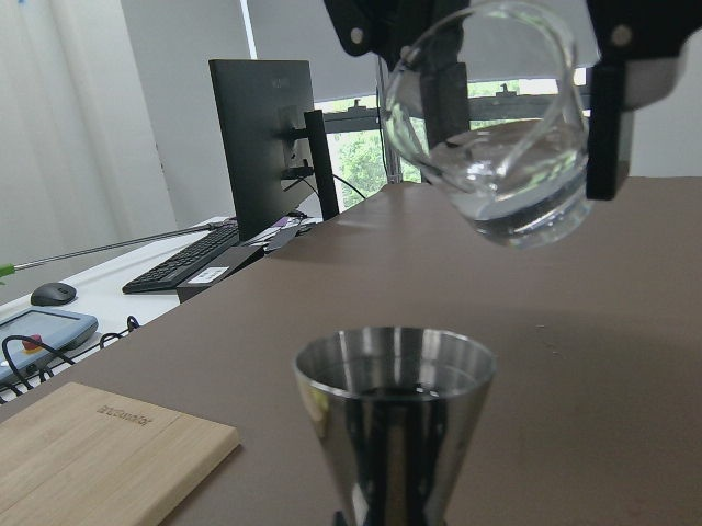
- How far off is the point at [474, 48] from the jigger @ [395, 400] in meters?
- approx. 0.092 meters
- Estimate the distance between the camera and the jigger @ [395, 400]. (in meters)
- approx. 0.095 meters
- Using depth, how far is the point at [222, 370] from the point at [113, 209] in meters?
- approx. 2.211 meters
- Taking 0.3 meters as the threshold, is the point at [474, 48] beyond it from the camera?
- no
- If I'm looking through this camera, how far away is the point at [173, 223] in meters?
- approx. 2.364 meters
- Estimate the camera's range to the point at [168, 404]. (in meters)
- approx. 0.514 meters
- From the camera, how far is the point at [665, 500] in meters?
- approx. 0.329 meters
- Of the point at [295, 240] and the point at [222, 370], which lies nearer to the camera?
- the point at [222, 370]
